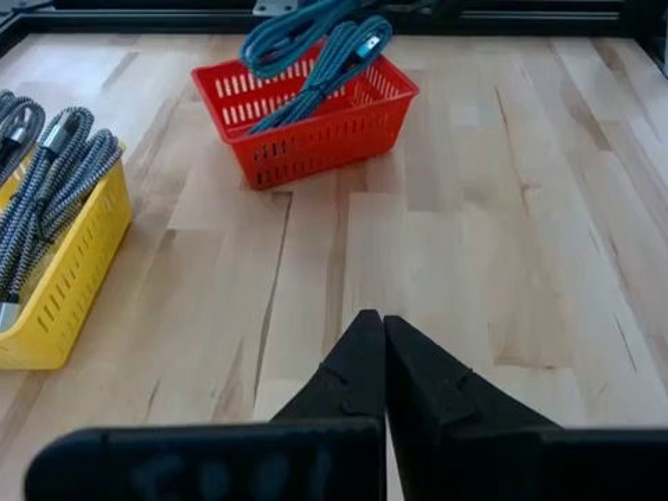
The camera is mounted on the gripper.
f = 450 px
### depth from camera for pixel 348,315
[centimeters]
About 27.1 centimetres.

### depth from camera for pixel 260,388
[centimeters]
About 24.0 centimetres.

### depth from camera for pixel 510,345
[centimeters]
About 25.1 centimetres.

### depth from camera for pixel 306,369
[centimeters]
About 24.6 centimetres.

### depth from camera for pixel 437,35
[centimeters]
About 55.5 centimetres.

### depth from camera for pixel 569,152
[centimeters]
About 39.3 centimetres.

